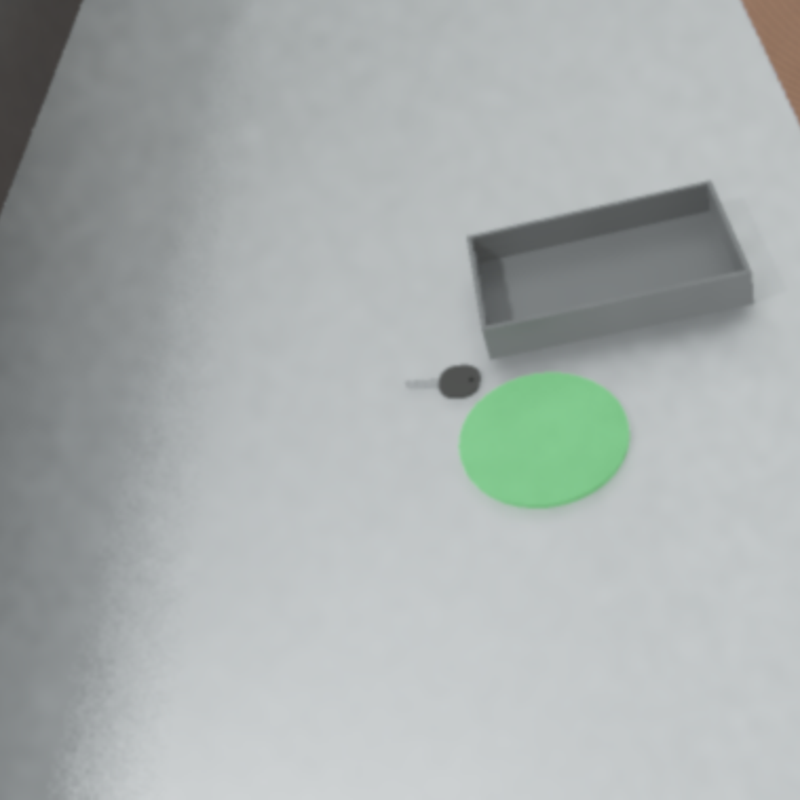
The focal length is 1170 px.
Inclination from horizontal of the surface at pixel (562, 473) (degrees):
0 deg
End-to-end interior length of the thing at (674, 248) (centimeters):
16.3cm
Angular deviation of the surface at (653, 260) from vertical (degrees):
90 deg
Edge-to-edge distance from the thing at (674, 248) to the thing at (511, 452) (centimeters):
2.5cm
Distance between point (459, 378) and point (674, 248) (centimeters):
17.6cm
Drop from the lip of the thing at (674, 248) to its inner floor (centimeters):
2.4cm
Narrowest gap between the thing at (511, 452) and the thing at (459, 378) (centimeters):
0.9cm
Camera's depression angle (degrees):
46 deg
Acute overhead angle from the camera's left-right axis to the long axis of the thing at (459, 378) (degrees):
9 deg
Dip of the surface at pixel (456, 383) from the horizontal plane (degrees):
1 deg
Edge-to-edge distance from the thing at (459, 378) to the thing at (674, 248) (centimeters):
1.2cm
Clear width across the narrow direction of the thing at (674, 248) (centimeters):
9.1cm
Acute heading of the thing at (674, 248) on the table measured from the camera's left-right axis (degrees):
4 deg
